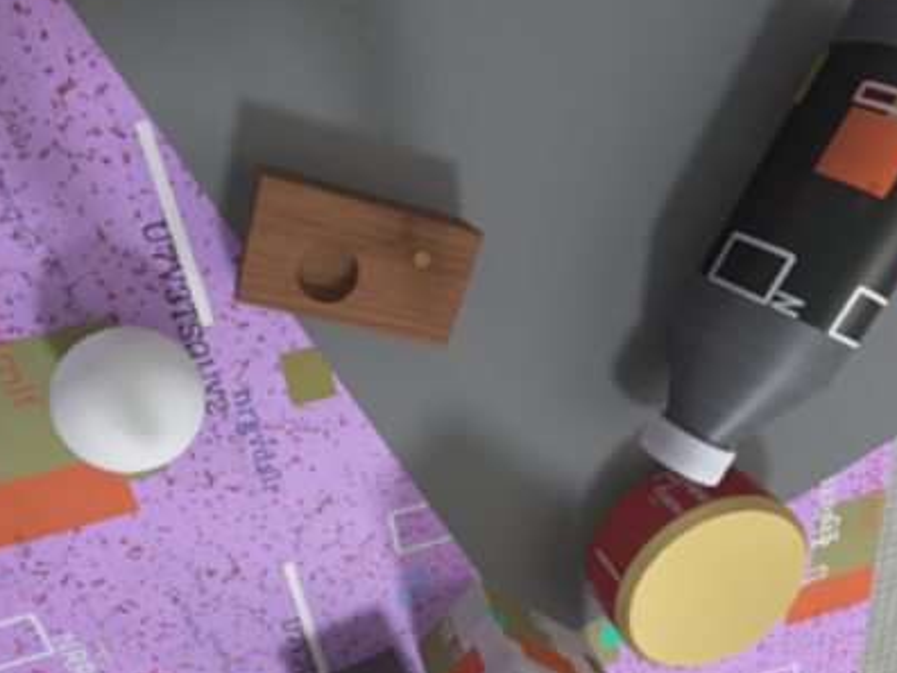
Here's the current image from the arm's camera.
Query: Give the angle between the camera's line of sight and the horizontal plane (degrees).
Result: 64
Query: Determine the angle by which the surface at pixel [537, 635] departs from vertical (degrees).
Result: 0
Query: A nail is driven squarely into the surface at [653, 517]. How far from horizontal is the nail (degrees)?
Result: 1
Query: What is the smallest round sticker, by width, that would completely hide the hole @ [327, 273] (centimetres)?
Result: 2
